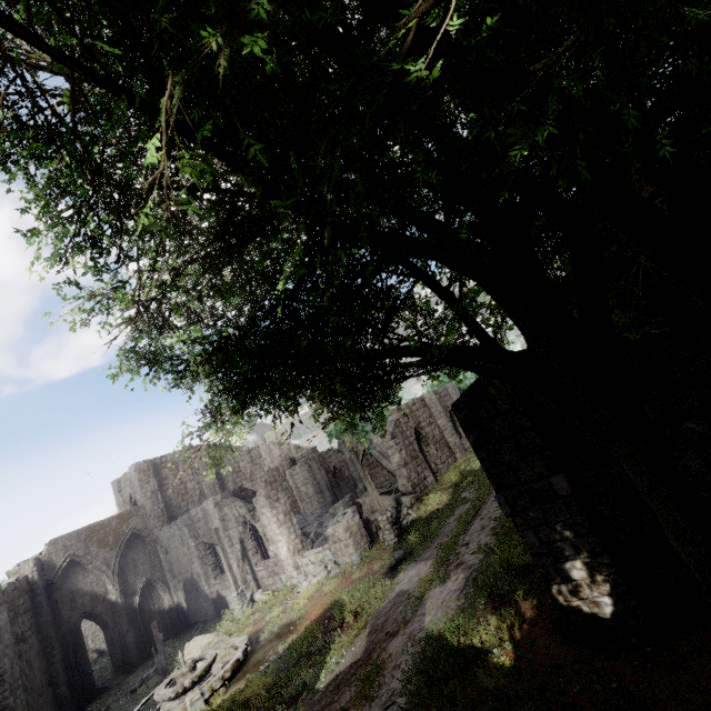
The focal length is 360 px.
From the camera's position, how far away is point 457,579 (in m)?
10.3

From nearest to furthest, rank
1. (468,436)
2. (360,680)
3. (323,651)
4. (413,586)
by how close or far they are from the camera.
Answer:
(468,436) < (360,680) < (323,651) < (413,586)

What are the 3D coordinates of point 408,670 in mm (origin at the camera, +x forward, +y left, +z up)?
(7738, -1149, -6856)

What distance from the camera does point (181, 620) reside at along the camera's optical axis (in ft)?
89.0

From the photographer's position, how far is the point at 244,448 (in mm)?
38312

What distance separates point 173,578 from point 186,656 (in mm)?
15329

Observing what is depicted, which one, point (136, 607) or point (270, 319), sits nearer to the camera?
point (270, 319)

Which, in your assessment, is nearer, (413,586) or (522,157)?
(522,157)

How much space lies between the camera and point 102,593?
2462cm

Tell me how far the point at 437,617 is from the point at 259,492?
45.2 feet

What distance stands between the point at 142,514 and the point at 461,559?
90.8 feet

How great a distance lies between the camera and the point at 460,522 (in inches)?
568

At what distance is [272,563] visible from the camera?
20797 millimetres

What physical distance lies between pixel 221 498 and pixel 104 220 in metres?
24.0

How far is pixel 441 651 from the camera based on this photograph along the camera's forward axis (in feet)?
23.7

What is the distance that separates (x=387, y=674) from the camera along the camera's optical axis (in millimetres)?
7969

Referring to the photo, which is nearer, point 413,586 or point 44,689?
point 413,586

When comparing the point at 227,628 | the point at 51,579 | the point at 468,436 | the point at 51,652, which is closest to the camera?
the point at 468,436

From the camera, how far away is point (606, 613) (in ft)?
20.2

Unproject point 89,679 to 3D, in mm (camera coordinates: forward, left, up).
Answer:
(21891, 16384, -19941)

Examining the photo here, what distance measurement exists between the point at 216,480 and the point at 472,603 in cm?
3054

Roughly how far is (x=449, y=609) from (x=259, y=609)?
44.4 ft

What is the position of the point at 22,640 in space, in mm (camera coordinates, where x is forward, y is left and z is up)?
(19562, 18309, -15681)
